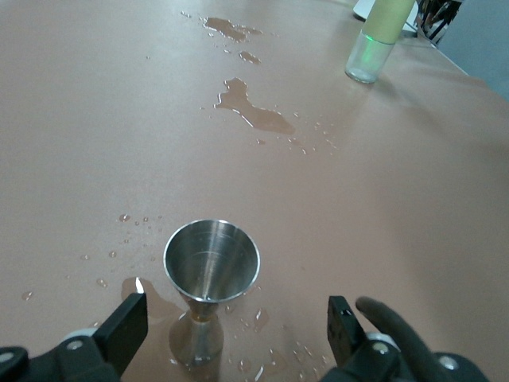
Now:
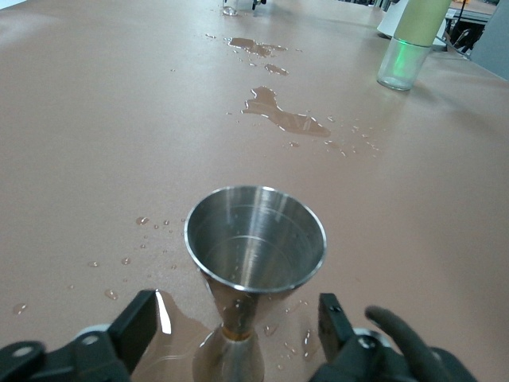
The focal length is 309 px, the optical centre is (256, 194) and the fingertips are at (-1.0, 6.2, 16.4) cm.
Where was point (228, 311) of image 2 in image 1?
[195, 305]
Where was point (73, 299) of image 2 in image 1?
[71, 287]
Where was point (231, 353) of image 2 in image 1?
[197, 330]
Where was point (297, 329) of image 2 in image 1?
[251, 308]
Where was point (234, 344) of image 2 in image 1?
[199, 324]
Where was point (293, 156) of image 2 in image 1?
[258, 154]
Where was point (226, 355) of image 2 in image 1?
[194, 331]
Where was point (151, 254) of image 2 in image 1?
[133, 248]
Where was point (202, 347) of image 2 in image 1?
[176, 323]
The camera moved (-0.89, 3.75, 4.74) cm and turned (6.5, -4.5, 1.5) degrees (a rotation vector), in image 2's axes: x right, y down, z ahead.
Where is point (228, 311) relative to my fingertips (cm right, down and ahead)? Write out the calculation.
In image 1: (195, 305)
Lens distortion: small
Corrected for the turn = (195, 305) rotated by (-6.5, 4.5, -1.5) degrees = (221, 346)
Shift in y = 346 - 311 = 35 px
Pixels from centre = 346 - 194 = 152 px
Depth = (focal length * move down - pixels from centre * move ahead) / shift = (309 * 3.75 - 152 * 4.74) / 35 = (1158.75 - 720.48) / 35 = 438.27 / 35 = 12.5 cm
Right of the camera = (x - centre x) * depth / focal length = (228 - 256) * 12.5 / 309 = -1.1 cm
Down from the camera = (y - centre y) * depth / focal length = (311 - 194) * 12.5 / 309 = 4.7 cm
Offset = (right, down, depth) - fingertips = (-1.1, 4.7, 12.5) - (-1.0, 6.2, 16.4) = (-0.1, -1.5, -3.9) cm
Would closing now pinch that exact spot? maybe
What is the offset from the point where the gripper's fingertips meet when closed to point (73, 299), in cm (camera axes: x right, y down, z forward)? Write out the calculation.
In image 1: (71, 287)
Lens distortion: small
Corrected for the turn = (71, 287) rotated by (-6.5, 4.5, -1.5) degrees = (99, 326)
Shift in y = 326 - 299 = 27 px
Pixels from centre = 326 - 194 = 132 px
Depth = (focal length * move down - pixels from centre * move ahead) / shift = (309 * 3.75 - 132 * 4.74) / 27 = (1158.75 - 625.68) / 27 = 533.07 / 27 = 19.7 cm
Right of the camera ≈ -11.8 cm
Down from the camera ≈ 6.8 cm
Offset = (right, down, depth) - fingertips = (-11.8, 6.8, 19.7) - (-1.0, 6.2, 16.4) = (-10.8, 0.6, 3.3) cm
Would closing now pinch that exact spot? no
